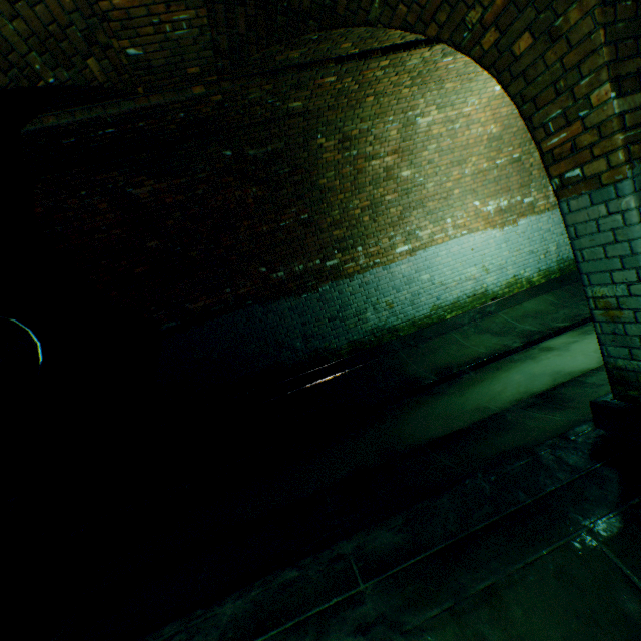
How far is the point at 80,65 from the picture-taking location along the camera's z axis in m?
2.81

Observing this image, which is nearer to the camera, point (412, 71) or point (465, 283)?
point (412, 71)

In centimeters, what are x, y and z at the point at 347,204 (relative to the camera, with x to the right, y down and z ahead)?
(53, -232, 643)

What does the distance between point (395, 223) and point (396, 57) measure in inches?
122

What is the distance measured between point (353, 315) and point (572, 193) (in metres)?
4.78

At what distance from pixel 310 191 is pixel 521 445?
515 cm

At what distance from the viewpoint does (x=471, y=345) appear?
655 centimetres

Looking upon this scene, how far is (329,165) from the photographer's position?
5.84 meters

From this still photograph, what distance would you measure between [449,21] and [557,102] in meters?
1.00

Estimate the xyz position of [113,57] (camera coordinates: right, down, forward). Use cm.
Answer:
(-189, -240, 293)

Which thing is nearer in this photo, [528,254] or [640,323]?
[640,323]

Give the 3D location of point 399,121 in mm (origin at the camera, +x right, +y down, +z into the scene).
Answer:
(1388, -3509, 5656)

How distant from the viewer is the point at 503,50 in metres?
2.21

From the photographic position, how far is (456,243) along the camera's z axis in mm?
7227

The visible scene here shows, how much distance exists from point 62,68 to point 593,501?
511 centimetres

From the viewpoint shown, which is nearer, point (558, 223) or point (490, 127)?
point (490, 127)

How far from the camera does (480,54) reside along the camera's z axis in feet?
7.68

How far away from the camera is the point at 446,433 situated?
409cm

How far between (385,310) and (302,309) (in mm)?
1801

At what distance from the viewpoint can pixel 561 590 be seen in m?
1.60

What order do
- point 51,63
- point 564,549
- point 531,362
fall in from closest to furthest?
point 564,549 < point 51,63 < point 531,362

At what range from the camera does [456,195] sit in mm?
7066

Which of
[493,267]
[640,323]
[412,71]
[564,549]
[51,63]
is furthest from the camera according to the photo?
[493,267]
